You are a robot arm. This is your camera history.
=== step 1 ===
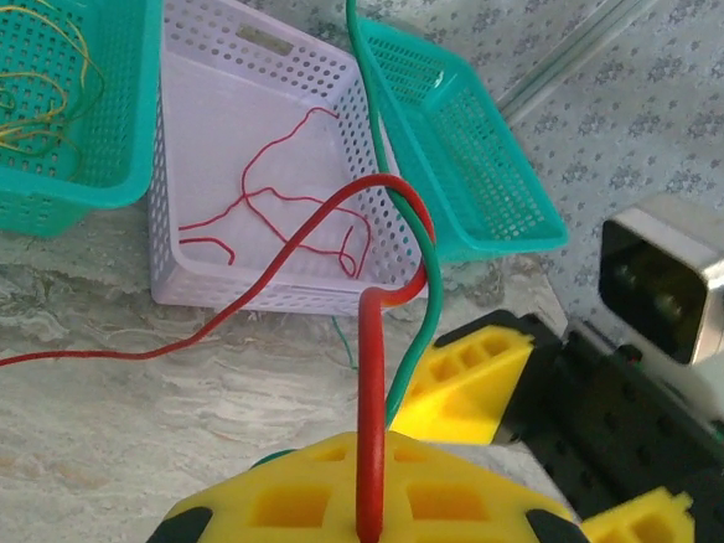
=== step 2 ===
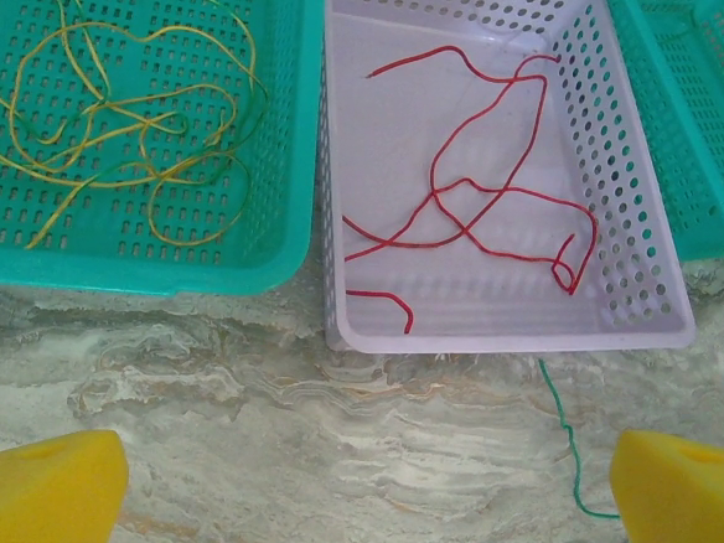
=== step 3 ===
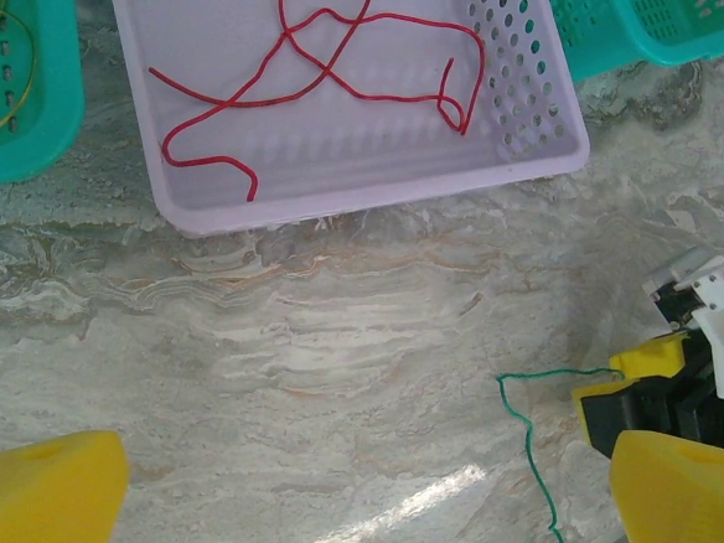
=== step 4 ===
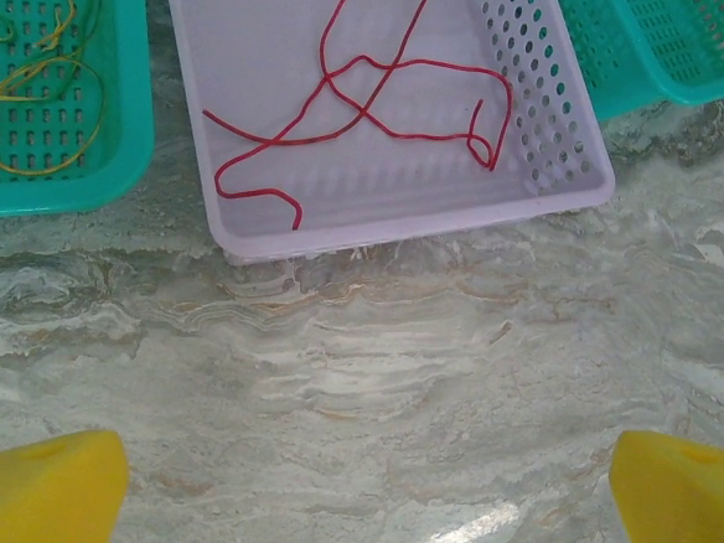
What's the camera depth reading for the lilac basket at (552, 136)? 35.0 cm
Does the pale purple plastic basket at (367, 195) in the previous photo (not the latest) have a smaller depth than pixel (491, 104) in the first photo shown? yes
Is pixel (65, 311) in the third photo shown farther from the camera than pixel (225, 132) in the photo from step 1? no
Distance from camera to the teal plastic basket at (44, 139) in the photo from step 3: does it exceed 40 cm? no
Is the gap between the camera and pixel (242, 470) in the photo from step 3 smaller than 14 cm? no
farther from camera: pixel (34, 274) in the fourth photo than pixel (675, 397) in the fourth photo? no
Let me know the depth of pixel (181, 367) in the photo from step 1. 37.3 cm
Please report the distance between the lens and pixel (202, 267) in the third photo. 29.5 cm
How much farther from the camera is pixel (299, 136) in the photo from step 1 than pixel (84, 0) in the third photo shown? 29.7 cm
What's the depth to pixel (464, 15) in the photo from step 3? 37.3 cm
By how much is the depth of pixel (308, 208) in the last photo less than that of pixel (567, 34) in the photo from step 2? 13.3 cm
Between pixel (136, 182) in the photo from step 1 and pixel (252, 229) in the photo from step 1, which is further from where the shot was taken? pixel (252, 229) in the photo from step 1
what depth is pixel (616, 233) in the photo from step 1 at 15.6 cm
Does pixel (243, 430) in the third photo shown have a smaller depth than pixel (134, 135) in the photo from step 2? yes
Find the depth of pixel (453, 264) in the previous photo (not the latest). 35.1 cm
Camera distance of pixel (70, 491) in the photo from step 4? 7.8 cm
